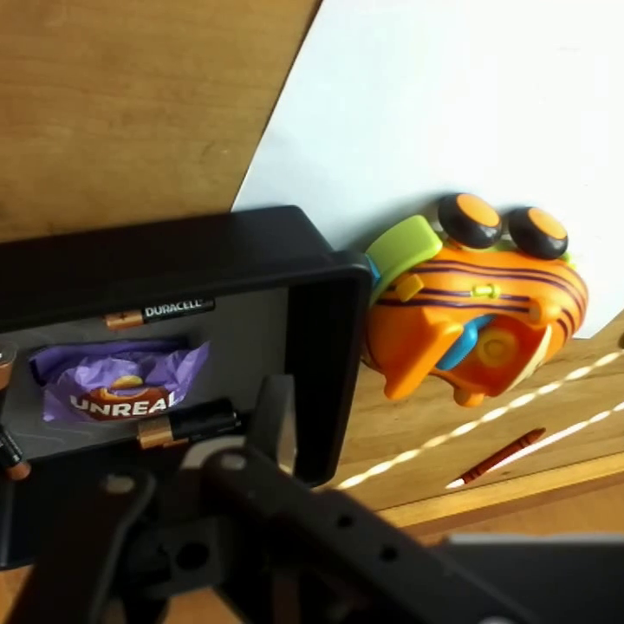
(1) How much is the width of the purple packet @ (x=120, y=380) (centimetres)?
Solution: Edge to edge, the purple packet @ (x=120, y=380) spans 3.4 cm.
